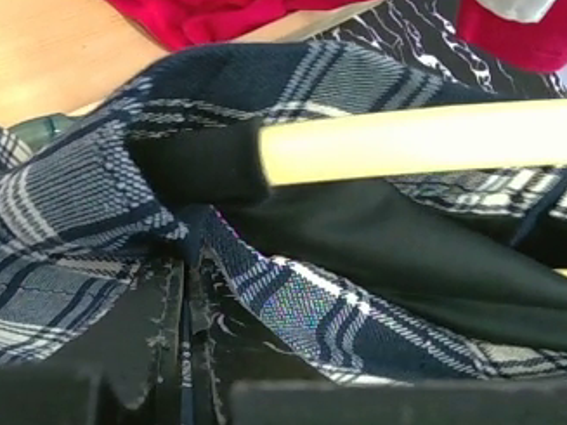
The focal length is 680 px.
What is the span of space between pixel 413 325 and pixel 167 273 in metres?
0.081

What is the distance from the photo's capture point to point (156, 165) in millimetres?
132

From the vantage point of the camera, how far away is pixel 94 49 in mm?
557

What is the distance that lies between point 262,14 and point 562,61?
9.70 inches

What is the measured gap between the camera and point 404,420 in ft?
0.132

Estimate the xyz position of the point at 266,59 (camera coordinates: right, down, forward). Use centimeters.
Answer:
(-0.4, -3.4, 14.8)

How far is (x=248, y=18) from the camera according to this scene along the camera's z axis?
0.594 meters

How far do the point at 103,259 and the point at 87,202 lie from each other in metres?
0.016

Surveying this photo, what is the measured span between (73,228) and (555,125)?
0.299 ft

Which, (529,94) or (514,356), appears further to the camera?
(529,94)

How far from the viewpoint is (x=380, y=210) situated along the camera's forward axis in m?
0.171

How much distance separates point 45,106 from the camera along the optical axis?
524mm

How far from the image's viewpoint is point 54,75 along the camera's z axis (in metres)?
0.534

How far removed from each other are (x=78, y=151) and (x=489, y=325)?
11.9 centimetres

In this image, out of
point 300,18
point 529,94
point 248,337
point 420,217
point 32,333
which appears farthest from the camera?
point 529,94

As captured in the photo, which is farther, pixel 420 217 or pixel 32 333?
pixel 420 217

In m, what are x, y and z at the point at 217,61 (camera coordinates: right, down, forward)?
(-0.014, -0.032, 0.143)

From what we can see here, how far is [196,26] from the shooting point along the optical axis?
58.2 centimetres

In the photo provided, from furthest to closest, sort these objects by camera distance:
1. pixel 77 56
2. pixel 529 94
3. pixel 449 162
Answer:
pixel 529 94 > pixel 77 56 > pixel 449 162

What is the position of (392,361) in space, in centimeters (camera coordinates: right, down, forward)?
(2.7, 3.7, 17.6)

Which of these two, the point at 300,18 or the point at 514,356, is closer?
the point at 514,356

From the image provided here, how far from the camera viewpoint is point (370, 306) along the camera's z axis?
17.1cm

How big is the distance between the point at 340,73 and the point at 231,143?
4.2cm
